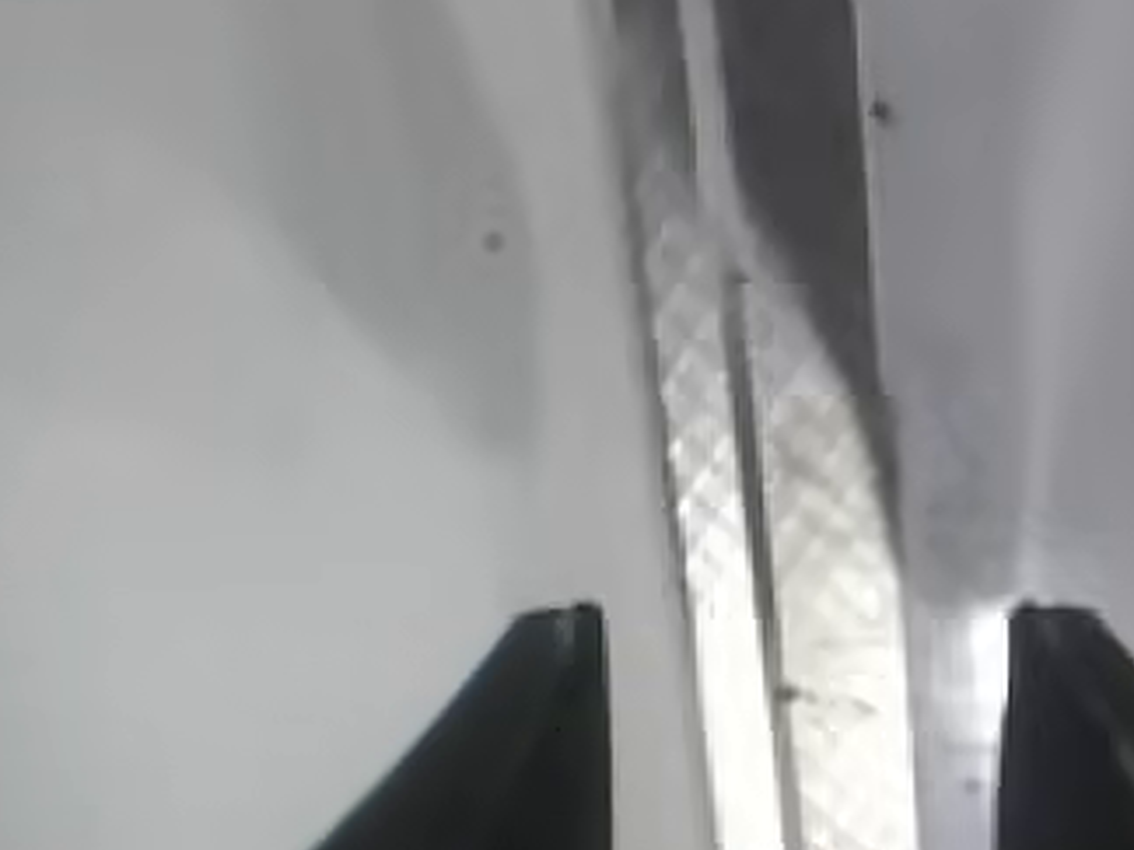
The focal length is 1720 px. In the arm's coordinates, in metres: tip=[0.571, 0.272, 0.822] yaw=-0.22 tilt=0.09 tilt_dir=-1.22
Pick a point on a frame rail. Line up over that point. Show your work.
Frame rail: at (775, 379)
Spot straight below the gripper: (793, 580)
Gap right in the image ~ -0.002 m
Gap up in the image ~ 0.019 m
Image right, in the arm's axes = (cos(yaw), sin(yaw)) = (cos(-0.22), sin(-0.22)) = (0.976, -0.218)
Image up, in the arm's axes = (-sin(yaw), cos(yaw)) = (0.218, 0.976)
Move = gap right * image right + gap up * image up = -0.002 * (0.976, -0.218) + 0.019 * (0.218, 0.976) = (0.002, 0.019) m
New position = tip + move = (0.571, 0.272) + (0.002, 0.019) = (0.573, 0.291) m
Length of the move = sqrt(0.002**2 + 0.019**2) = 0.019 m
Lined up to begin with (within 0.02 m)? 0.019 < 0.02, so yes
